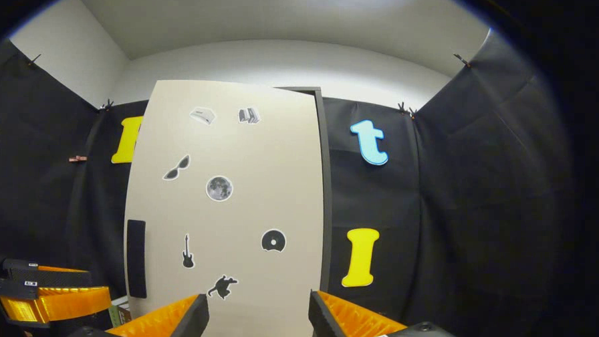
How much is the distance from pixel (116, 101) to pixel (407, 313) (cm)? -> That's roughly 251.7 cm.
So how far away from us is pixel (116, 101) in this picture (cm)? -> It's 120.0 cm away.
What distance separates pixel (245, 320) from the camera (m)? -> Around 0.283 m.
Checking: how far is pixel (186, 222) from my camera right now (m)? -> Roughly 0.324 m.
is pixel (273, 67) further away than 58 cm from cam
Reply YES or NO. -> YES
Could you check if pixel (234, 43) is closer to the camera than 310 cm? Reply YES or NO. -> YES
